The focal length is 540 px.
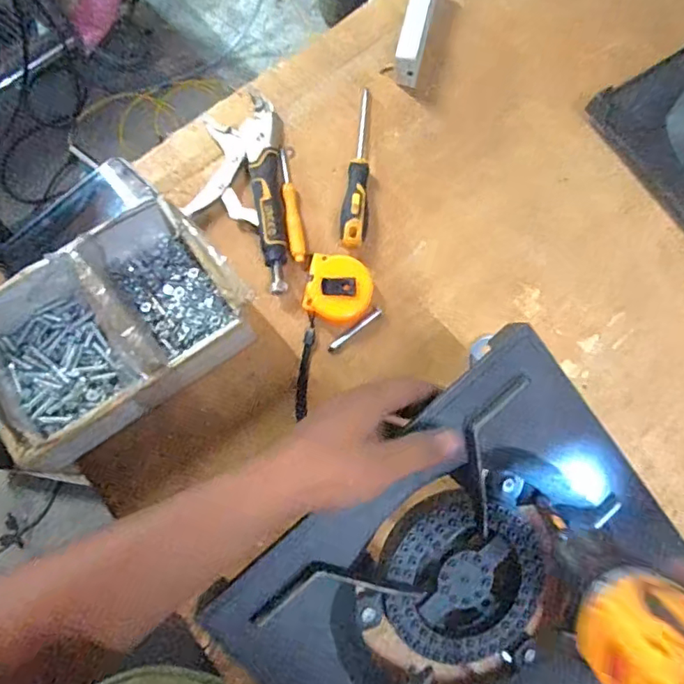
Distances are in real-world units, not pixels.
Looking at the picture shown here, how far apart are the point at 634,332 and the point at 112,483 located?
20.63 inches

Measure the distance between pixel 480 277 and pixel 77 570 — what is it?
430 millimetres

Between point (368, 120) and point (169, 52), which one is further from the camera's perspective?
point (169, 52)

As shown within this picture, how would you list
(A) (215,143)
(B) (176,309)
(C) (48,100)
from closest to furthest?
1. (B) (176,309)
2. (A) (215,143)
3. (C) (48,100)

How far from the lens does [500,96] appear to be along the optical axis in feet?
1.955

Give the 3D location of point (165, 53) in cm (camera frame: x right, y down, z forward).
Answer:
(-50.3, -82.3, 150.5)

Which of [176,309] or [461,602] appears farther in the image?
[176,309]

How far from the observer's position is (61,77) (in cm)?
140.0

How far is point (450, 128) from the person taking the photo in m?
0.589

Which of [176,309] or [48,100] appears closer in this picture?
[176,309]

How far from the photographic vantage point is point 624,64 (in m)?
0.606

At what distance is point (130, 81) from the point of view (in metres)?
1.498

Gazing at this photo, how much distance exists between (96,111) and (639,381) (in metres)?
1.534

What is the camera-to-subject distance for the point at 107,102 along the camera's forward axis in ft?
4.903

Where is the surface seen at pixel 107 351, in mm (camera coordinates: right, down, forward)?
(-220, 8, 497)

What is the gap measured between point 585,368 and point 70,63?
1496 millimetres

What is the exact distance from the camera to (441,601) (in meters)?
0.430

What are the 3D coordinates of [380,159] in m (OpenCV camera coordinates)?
(0.041, -0.199, 0.583)

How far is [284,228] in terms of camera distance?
542 millimetres

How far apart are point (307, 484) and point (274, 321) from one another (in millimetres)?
233

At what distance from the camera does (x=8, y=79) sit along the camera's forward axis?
4.356 ft

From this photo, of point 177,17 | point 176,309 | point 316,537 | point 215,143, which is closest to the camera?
point 316,537

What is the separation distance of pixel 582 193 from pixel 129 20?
133.6 centimetres
